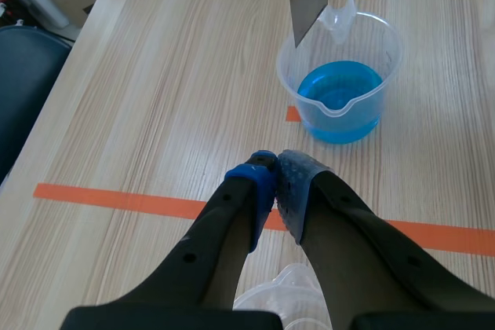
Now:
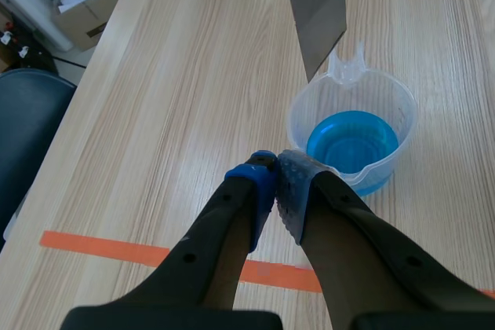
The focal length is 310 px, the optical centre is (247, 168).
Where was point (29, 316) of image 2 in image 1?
[23, 261]
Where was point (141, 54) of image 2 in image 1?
[137, 15]
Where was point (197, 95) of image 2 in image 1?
[192, 54]
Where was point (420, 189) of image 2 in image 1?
[405, 138]
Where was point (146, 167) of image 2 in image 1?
[139, 122]
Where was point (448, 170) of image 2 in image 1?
[433, 120]
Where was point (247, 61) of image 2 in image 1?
[242, 21]
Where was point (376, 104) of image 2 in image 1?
[365, 51]
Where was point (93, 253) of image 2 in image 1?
[86, 203]
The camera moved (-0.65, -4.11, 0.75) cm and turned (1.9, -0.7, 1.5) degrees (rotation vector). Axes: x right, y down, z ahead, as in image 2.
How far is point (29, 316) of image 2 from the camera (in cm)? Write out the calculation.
Match in image 1: (23, 261)
Lens distortion: small
Corrected for the turn = (23, 261) rotated by (-1.9, 0.7, -1.5) degrees = (29, 277)
Shift in y = 277 - 316 = -39 px
Pixels from centre = 277 - 168 = 109 px
Depth = (focal length * move down - pixels from centre * move ahead) / shift = (310 * (-4.11) - 109 * 0.75) / (-39) = (-1274.1 - 81.75) / (-39) = -1355.85 / (-39) = 34.8 cm
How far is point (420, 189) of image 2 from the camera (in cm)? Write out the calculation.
Match in image 1: (405, 138)
Lens distortion: small
Corrected for the turn = (405, 138) rotated by (-1.9, 0.7, -1.5) degrees = (409, 144)
Shift in y = 144 - 189 = -45 px
Pixels from centre = 144 - 168 = -24 px
Depth = (focal length * move down - pixels from centre * move ahead) / shift = (310 * (-4.11) - (-24) * 0.75) / (-45) = (-1274.1 - (-18)) / (-45) = -1256.1 / (-45) = 27.9 cm
